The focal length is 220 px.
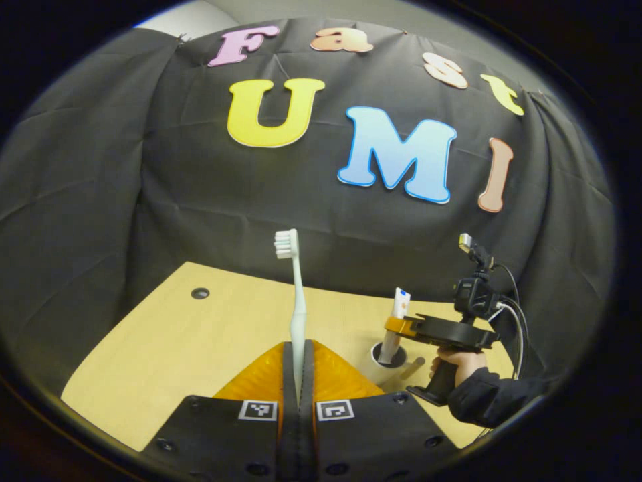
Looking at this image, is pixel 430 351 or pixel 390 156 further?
pixel 390 156

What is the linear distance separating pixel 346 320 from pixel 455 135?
846 millimetres

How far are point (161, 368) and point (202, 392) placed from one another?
4.81 inches

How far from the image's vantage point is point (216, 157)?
648 millimetres

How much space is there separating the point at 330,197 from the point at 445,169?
443 millimetres

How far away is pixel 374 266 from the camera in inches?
30.31

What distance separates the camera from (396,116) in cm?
60.1

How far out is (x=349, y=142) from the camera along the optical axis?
651 mm

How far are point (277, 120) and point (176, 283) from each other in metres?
0.74

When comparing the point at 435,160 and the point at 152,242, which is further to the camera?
the point at 152,242

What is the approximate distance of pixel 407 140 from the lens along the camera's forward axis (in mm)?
622

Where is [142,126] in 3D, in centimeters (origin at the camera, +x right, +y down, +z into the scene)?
(-75.5, -58.8, 53.7)

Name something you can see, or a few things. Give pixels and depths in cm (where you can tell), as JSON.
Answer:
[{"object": "toothpaste", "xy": [402, 304]}, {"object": "cup", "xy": [389, 353]}, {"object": "toothbrush", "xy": [295, 294]}, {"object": "wooden desktop", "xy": [183, 341], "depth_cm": 39.3}, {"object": "dark sleeve", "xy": [488, 399]}]

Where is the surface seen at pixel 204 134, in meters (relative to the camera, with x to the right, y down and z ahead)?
(-0.423, -0.462, 0.610)

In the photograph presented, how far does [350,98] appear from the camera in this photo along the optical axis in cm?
59.6

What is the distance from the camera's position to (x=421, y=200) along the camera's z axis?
0.68 metres

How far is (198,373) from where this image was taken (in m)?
0.33

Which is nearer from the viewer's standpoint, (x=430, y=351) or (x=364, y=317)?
(x=430, y=351)
